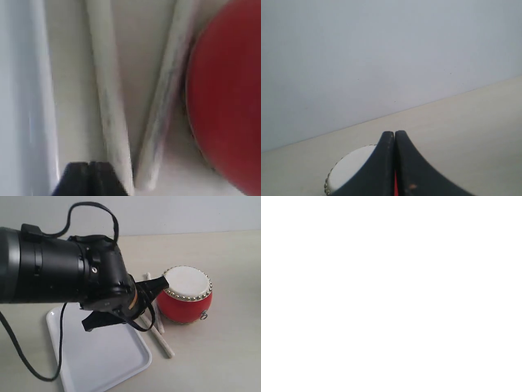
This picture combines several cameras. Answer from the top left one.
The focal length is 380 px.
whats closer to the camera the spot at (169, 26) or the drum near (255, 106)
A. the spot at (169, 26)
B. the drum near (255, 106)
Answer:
B
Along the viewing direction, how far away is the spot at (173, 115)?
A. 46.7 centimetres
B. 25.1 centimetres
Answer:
B
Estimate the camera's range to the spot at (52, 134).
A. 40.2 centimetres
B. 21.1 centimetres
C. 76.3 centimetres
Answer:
B
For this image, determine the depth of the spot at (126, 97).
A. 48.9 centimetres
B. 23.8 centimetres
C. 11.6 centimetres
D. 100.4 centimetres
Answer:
B
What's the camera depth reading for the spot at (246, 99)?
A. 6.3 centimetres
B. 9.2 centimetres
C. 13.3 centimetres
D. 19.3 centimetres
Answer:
D
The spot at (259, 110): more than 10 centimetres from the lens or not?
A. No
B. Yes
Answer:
B
